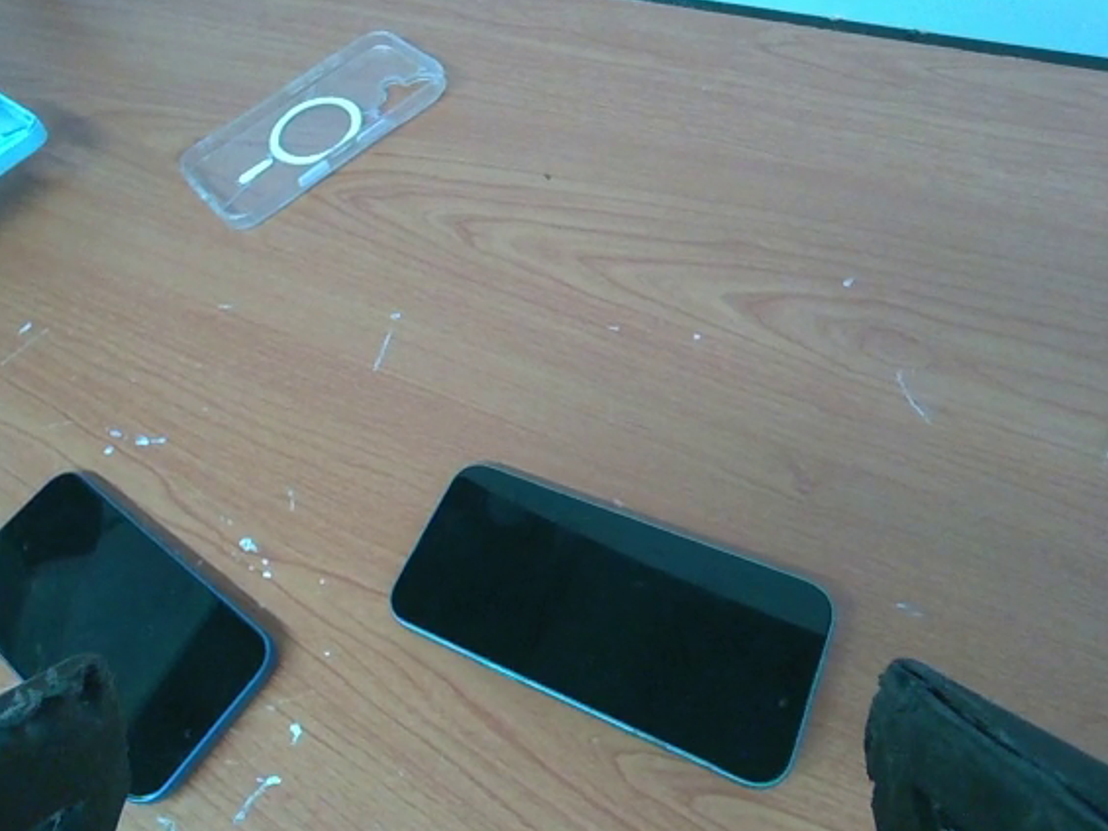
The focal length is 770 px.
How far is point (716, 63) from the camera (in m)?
0.413
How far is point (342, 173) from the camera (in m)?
0.421
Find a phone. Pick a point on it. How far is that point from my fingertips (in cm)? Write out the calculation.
Where the fingertips would meet: at (493, 686), depth ~ 9.6 cm
Phone: at (681, 639), depth ~ 26.0 cm
Ahead = object depth - fingertip depth = 26.0 - 9.6 = 16.4 cm
Right of the fingertips ~ 6.6 cm
Down from the fingertips ~ 4.0 cm
Total distance = sqrt(ahead**2 + right**2 + down**2) = sqrt(16.4**2 + 6.6**2 + 4.0**2) = 18.1 cm
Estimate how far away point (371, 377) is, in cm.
34.8
